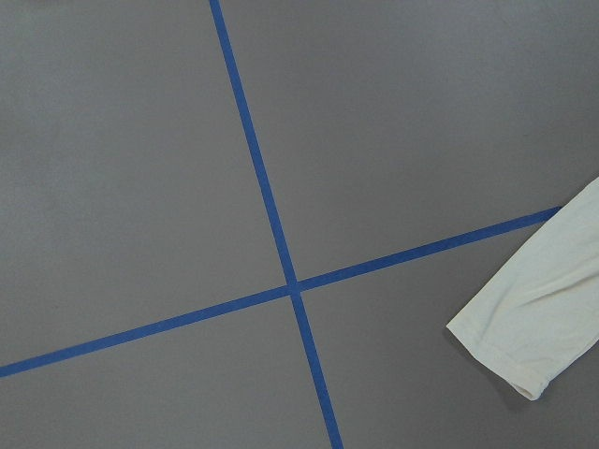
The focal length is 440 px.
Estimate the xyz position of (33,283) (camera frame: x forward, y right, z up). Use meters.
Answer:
(0.431, -0.265, -0.057)

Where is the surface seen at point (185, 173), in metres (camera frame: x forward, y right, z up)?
(0.439, -0.115, 0.054)

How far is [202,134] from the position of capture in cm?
44.4

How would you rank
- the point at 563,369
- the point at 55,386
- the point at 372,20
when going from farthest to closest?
the point at 372,20 → the point at 55,386 → the point at 563,369

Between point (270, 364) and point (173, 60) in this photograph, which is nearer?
point (270, 364)

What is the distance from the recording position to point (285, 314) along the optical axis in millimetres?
413

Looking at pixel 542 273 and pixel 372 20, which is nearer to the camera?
pixel 542 273

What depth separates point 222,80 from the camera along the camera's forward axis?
452 mm

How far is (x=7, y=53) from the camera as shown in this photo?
470 millimetres

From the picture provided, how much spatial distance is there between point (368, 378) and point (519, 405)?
137mm

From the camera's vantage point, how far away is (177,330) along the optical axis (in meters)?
0.416

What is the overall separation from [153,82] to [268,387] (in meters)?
0.329

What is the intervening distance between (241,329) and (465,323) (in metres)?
0.207

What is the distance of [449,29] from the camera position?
44.6 centimetres

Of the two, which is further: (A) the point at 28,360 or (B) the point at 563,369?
(A) the point at 28,360

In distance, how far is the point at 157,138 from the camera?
0.446 metres

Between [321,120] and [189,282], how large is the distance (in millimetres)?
207

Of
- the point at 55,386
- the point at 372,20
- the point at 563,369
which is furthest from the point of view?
the point at 372,20

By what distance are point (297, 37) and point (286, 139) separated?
111 millimetres

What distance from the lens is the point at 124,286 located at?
0.425 m

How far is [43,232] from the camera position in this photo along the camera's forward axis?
0.438 m

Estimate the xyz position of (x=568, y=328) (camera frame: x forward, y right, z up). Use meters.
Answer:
(0.394, 0.244, -0.093)

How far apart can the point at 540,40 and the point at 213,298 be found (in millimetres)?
416
